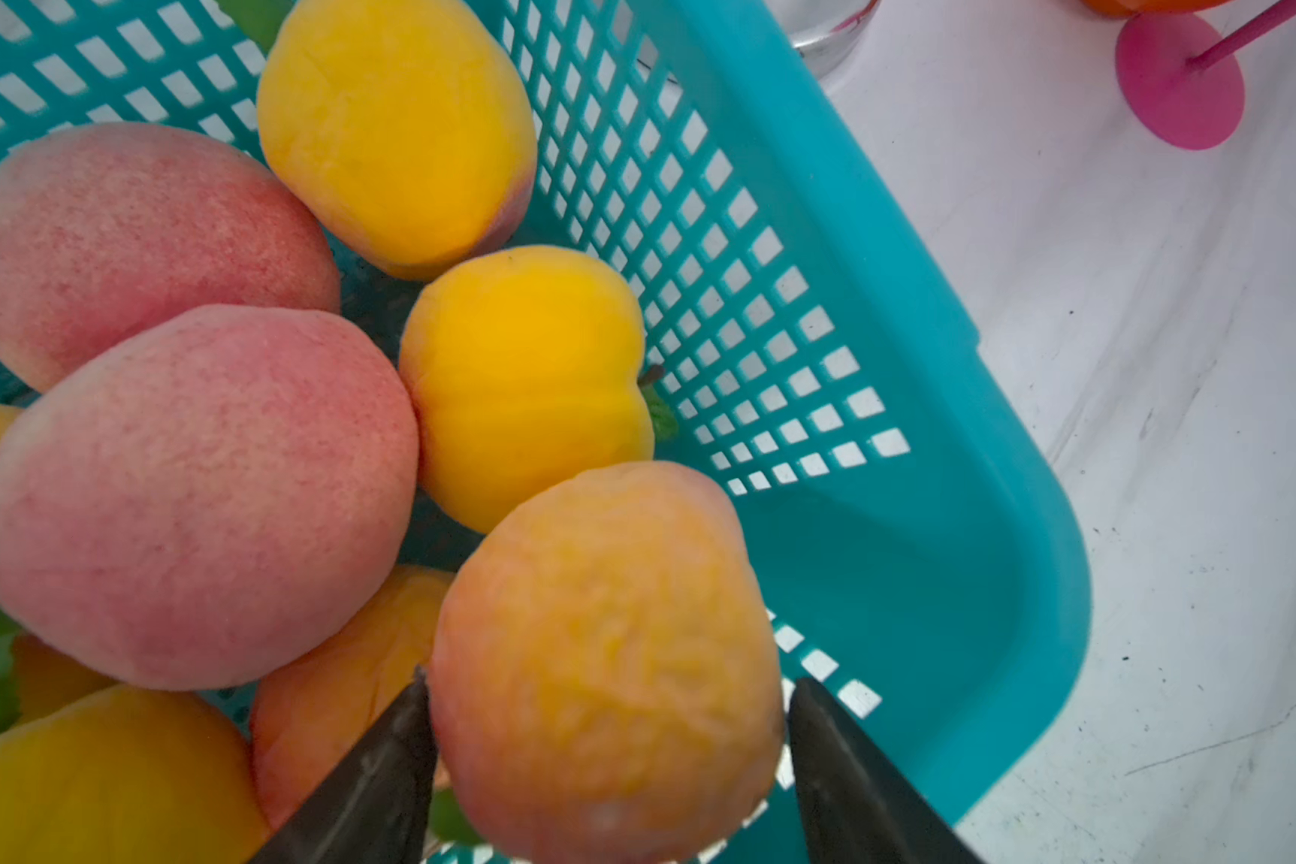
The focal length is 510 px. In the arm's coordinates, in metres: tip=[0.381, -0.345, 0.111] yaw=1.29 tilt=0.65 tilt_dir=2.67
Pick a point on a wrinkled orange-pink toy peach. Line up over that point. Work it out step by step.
Wrinkled orange-pink toy peach: at (603, 641)
Going straight down, the gripper lands at: (599, 700)
Offset right in the image ≈ -0.003 m
Offset up in the image ≈ 0.016 m
Image right, in the arm's axes = (cos(yaw), sin(yaw)) = (cos(1.29), sin(1.29)) = (0.277, 0.961)
Image up, in the arm's axes = (-sin(yaw), cos(yaw)) = (-0.961, 0.277)
Move = offset right × image right + offset up × image up = -0.003 × (0.277, 0.961) + 0.016 × (-0.961, 0.277) = (-0.016, 0.002) m
Goal = tip + move = (0.381, -0.345) + (-0.016, 0.002) = (0.365, -0.343) m
Length of the move = √((-0.016)² + 0.002²) = 0.016 m
Lined up before moving (within 0.02 m)? 0.016 < 0.02, so yes
